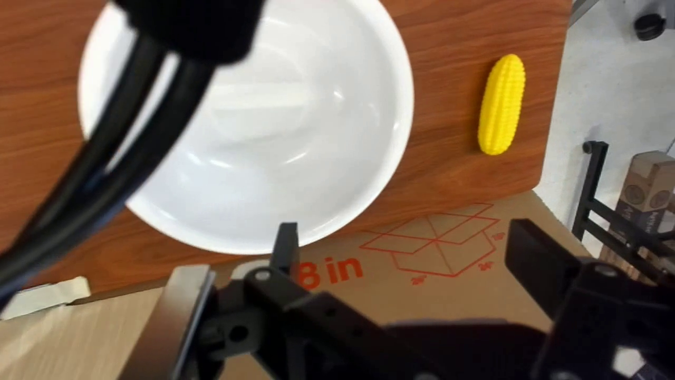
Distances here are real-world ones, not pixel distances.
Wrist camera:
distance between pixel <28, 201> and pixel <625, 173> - 1791 mm
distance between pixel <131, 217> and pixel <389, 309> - 243 mm
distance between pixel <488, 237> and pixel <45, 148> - 393 mm
